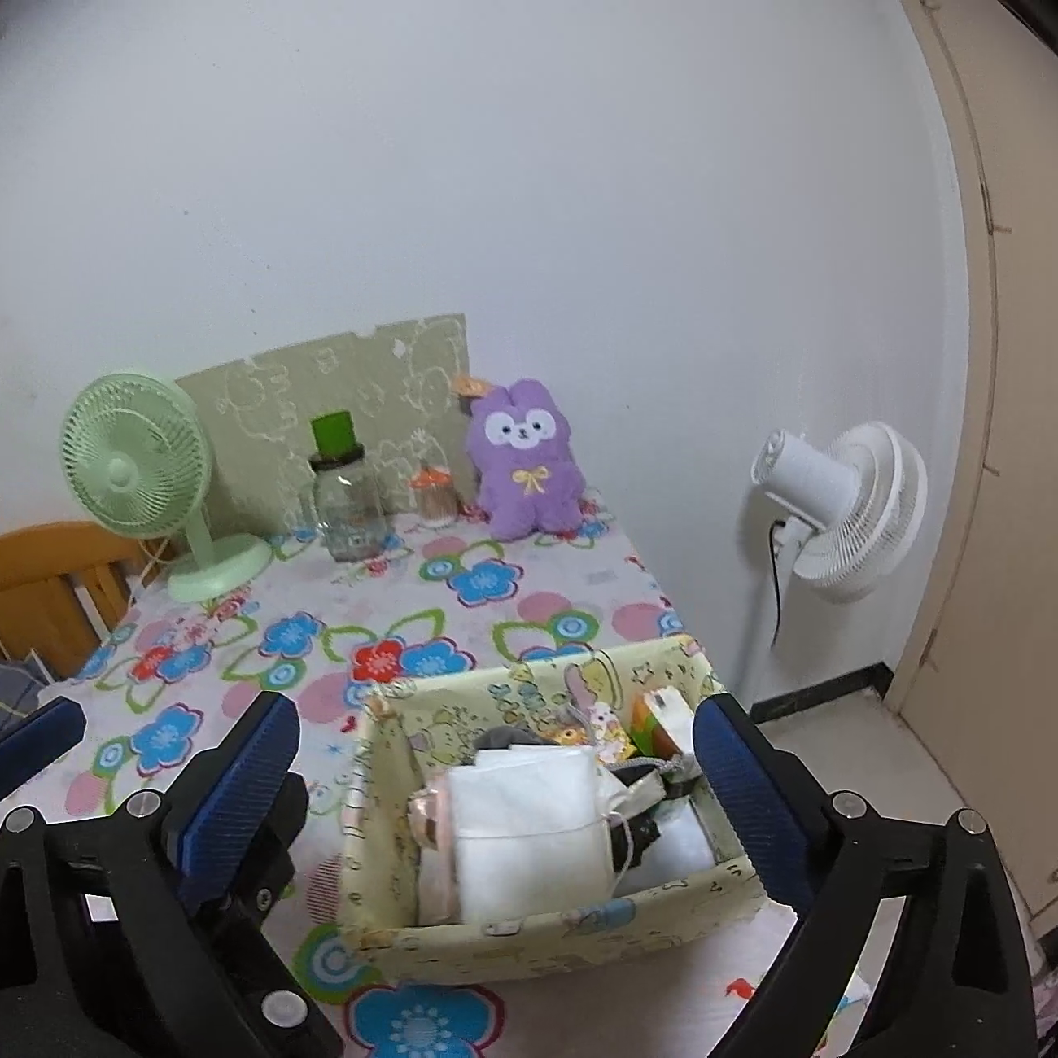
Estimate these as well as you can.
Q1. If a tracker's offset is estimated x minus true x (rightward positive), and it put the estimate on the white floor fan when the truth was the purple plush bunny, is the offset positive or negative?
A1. positive

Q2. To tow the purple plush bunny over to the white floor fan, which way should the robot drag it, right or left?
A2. right

